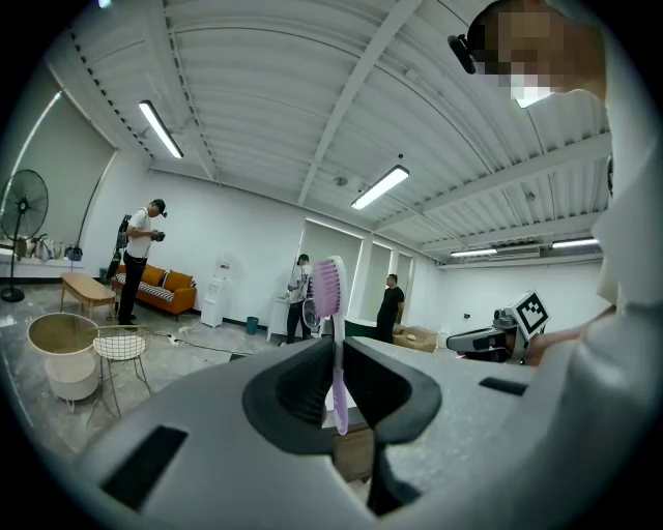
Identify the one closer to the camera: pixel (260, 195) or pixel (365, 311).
pixel (260, 195)
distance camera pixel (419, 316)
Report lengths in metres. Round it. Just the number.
4.2
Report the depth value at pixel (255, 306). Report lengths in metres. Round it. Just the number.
2.7
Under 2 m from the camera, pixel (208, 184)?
Nope
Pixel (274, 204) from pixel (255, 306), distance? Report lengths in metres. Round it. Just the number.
2.1
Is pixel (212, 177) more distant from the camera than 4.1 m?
Nope
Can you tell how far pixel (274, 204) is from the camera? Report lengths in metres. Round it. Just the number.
3.0
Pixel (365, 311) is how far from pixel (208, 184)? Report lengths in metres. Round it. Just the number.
4.5
